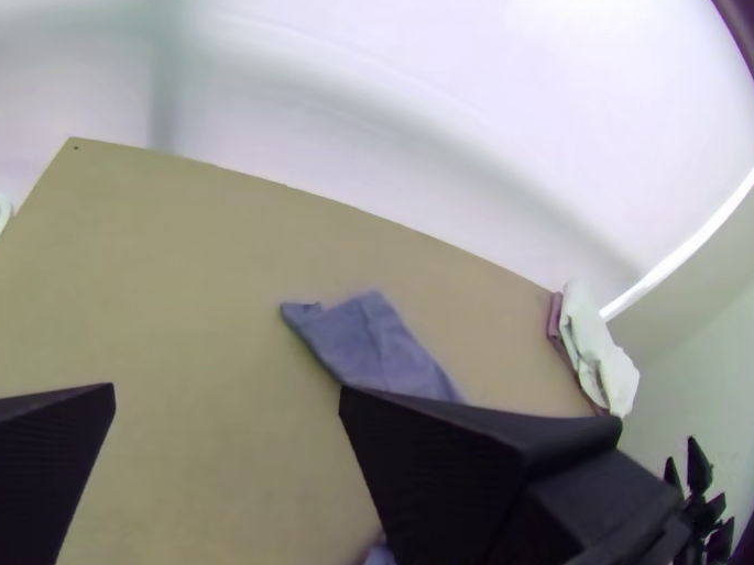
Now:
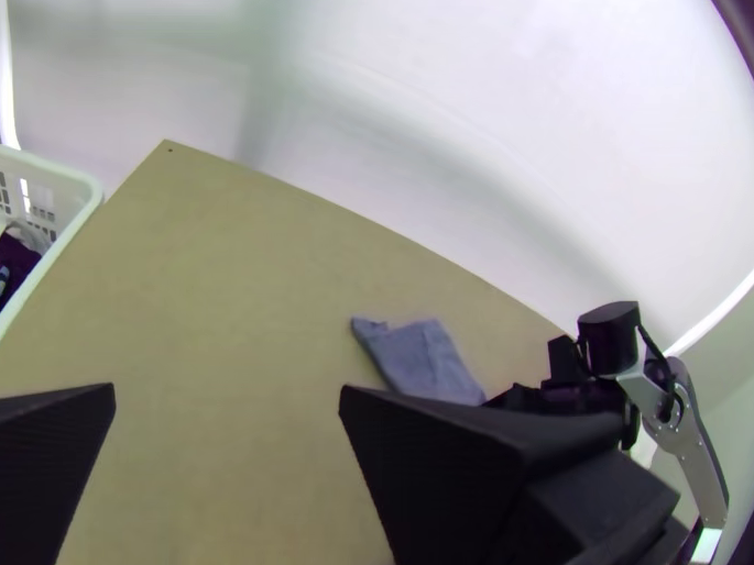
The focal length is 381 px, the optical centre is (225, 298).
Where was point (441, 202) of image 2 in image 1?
[375, 159]
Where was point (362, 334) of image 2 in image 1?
[294, 321]
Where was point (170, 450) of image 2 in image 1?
[106, 472]
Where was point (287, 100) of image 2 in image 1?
[193, 74]
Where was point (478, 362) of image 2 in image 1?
[428, 330]
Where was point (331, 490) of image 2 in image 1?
[277, 491]
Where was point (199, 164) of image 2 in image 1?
[107, 157]
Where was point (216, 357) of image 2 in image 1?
[139, 370]
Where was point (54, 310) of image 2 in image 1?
out of view
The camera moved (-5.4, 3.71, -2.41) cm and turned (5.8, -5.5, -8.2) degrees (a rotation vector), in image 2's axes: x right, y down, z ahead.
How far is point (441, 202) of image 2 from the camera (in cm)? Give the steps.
Match in image 1: (375, 159)
Lens distortion: too large to triangulate
Estimated depth ~ 57.1 cm
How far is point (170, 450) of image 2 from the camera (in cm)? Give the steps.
Match in image 1: (106, 472)
Lens distortion: too large to triangulate
Estimated depth ~ 33.2 cm
